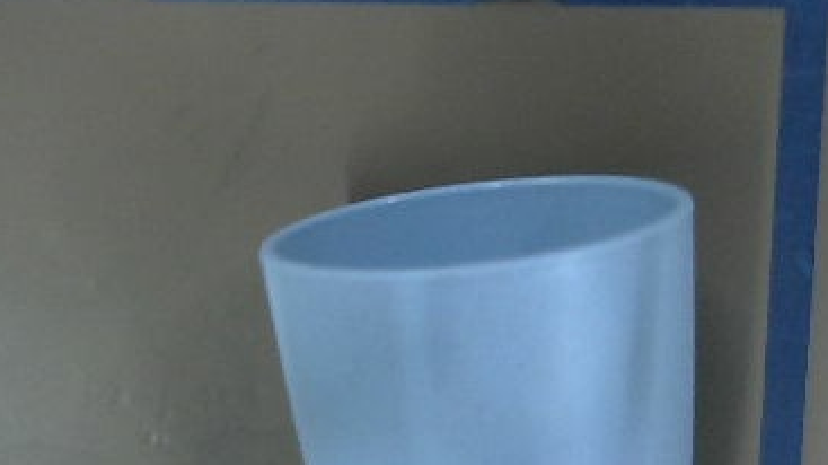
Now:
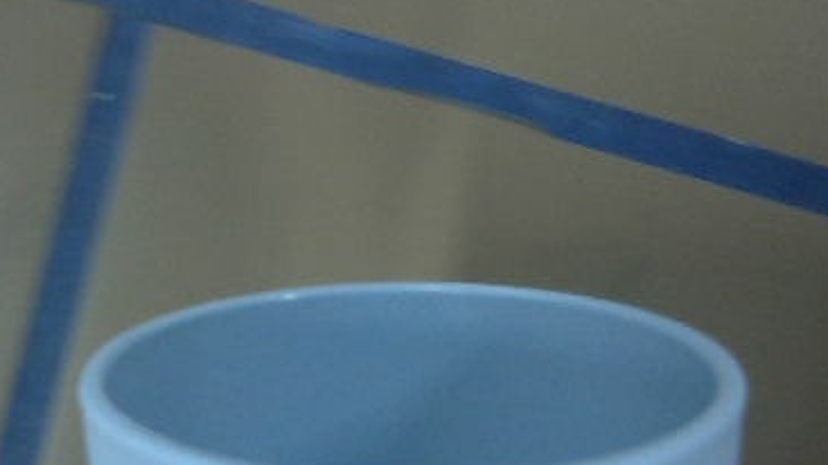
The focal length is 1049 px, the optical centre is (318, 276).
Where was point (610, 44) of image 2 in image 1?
out of view
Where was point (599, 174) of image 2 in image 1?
[206, 24]
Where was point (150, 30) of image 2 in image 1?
out of view
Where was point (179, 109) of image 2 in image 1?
out of view
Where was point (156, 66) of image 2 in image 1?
out of view
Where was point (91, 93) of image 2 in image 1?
out of view
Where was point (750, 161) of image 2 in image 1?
out of view
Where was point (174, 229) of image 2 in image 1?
out of view
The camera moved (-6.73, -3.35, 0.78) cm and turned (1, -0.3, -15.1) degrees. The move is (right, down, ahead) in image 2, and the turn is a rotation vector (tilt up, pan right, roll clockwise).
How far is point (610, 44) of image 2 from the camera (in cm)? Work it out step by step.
In image 1: out of view, so can't triangulate
Depth by eye ≈ 21.7 cm
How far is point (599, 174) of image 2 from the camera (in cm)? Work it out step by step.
In image 1: (206, 24)
Lens distortion: small
Corrected for the turn = (206, 24) rotated by (-1, 0.3, 15.1) degrees = (279, 24)
Disparity in x = 279 − 599 = -320 px
Pixels from centre = 279 − 318 = -39 px
Depth = (focal length × move right − pixels from centre × move ahead) ÷ disparity = (1049 × (-6.73) − (-39) × 0.78) ÷ (-320) = (-7059.77 − (-30.42)) ÷ (-320) = -7029.35 ÷ (-320) = 22.0 cm
